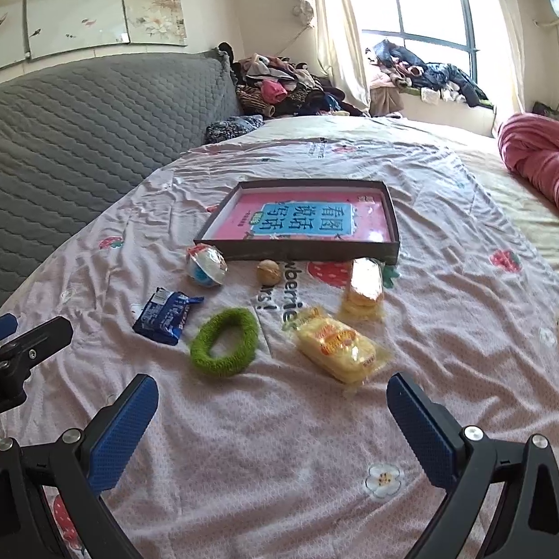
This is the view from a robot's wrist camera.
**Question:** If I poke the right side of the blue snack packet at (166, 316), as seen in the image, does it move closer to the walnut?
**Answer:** no

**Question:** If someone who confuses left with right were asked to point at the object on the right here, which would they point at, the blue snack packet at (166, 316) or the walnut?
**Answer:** the blue snack packet

